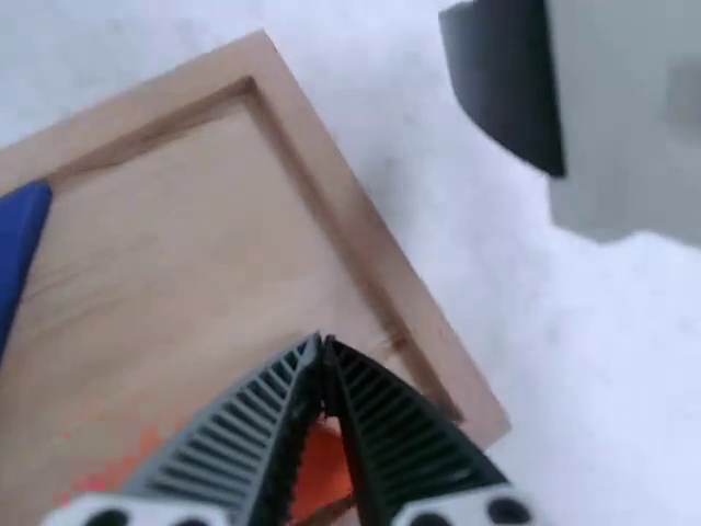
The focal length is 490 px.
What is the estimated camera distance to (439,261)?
0.133m

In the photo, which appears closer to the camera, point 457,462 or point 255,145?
point 457,462

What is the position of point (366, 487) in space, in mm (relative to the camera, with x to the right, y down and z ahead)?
(3, 38, 84)

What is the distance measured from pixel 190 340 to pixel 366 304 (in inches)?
1.73

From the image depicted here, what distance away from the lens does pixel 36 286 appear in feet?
0.375

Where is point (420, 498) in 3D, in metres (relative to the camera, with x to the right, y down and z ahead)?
(0.011, 0.037, 0.077)

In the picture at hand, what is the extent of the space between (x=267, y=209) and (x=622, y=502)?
12.3 centimetres

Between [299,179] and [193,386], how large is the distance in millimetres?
57

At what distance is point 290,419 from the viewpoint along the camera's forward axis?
0.095 metres

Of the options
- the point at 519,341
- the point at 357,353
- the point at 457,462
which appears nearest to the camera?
the point at 457,462

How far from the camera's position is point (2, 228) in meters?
0.108

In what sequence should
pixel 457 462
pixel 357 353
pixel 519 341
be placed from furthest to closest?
pixel 519 341
pixel 357 353
pixel 457 462

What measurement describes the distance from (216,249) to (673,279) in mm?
127

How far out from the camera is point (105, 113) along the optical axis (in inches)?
4.64

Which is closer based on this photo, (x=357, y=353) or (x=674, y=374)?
(x=357, y=353)

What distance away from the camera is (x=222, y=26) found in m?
0.129

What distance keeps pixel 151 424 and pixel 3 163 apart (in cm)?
6.8

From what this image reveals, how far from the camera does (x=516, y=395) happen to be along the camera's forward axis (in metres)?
0.132

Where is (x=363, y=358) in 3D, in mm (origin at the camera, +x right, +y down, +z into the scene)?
(3, 21, 109)

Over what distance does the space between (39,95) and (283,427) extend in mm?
99

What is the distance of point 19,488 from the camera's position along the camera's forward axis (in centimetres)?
11.0

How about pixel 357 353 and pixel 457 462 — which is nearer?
pixel 457 462

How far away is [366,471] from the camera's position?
0.274 feet
